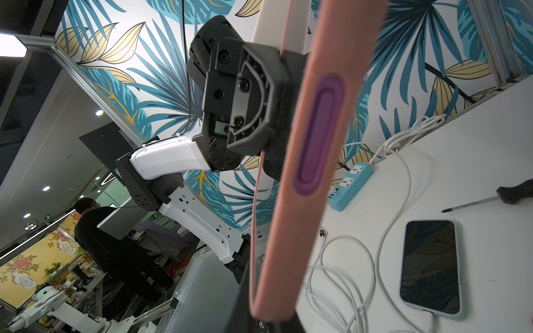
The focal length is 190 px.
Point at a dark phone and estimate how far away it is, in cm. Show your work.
Location: (429, 265)
Edges: (429, 220), (429, 309)
Span in pixels = 309 - 220 = 89 px
Physical span: about 14.3 cm
Depth = focal length * physical span / span in pixels = 190 * 14.3 / 89 = 30.5 cm
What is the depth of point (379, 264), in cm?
36.4
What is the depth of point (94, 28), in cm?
58.1
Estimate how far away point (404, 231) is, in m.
0.368
